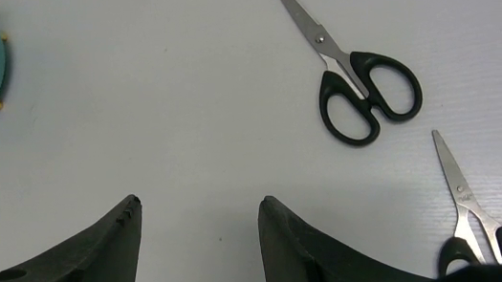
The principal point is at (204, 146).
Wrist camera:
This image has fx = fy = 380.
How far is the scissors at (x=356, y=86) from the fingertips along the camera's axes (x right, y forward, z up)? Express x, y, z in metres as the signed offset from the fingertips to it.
(0.108, 0.113, 0.065)

